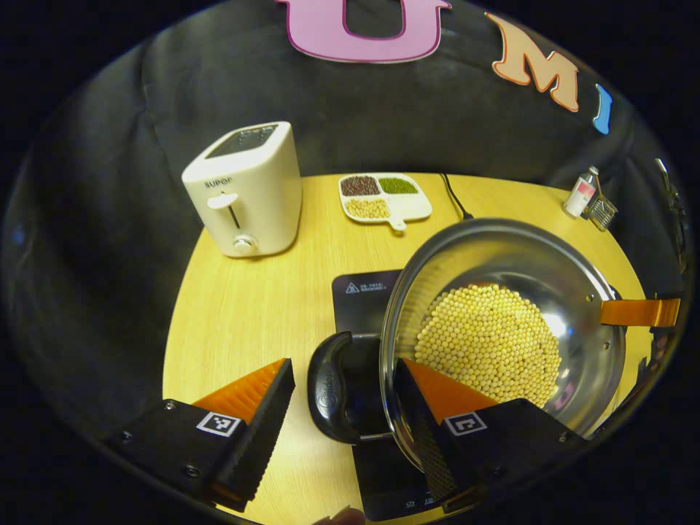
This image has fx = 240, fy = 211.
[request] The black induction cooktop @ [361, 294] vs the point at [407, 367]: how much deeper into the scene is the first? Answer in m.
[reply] 0.101 metres
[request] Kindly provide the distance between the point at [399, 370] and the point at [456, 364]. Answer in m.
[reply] 0.071 metres
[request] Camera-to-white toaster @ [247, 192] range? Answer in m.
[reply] 0.219 metres
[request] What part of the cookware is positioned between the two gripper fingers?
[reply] The black side handle of the pot is between the open fingers, though it is not clearly being gripped.
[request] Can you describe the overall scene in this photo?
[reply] A light wooden table stands in front of dark fabric, with a white toaster, a small divided dish and a metal pot of pale yellow beans on a black cooktop. Black and orange gripper fingers reach in from the bottom, and large colorful letters hang at the top.
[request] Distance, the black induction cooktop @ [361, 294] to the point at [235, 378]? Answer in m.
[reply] 0.173 metres
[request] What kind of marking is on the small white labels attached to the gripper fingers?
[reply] Black-and-white square marker patterns
